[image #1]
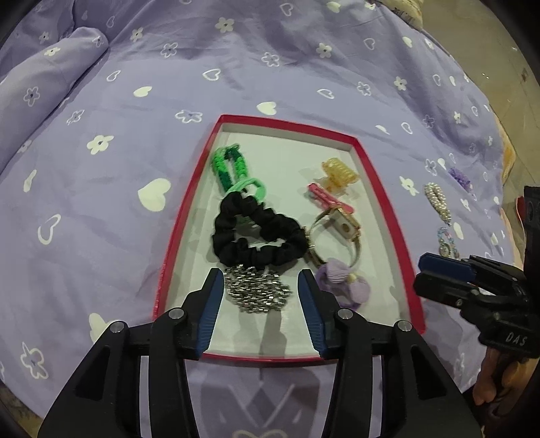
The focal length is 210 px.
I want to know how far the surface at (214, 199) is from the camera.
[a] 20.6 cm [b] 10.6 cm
[a]
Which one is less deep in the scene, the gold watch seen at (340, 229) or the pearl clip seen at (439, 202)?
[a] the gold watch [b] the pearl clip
[a]
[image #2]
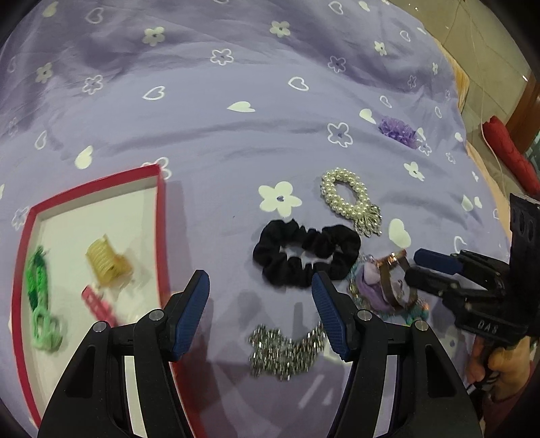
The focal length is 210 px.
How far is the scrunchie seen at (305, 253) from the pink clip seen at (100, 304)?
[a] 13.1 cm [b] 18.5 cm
[b]
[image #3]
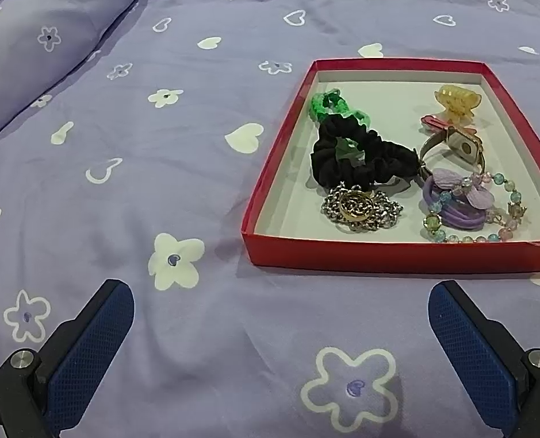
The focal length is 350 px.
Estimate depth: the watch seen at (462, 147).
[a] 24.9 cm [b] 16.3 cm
[a]
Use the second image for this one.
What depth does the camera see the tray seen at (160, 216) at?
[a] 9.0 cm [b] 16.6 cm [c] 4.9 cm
[b]
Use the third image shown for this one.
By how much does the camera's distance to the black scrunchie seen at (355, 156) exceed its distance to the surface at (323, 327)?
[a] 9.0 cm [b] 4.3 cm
[a]
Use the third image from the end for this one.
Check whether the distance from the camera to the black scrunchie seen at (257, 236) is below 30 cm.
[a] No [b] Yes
[b]
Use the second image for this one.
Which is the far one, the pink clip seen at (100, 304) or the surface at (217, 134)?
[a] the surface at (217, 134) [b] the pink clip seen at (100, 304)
[a]
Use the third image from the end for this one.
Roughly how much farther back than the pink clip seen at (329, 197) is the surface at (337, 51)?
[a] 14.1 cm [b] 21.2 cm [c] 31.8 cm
[a]
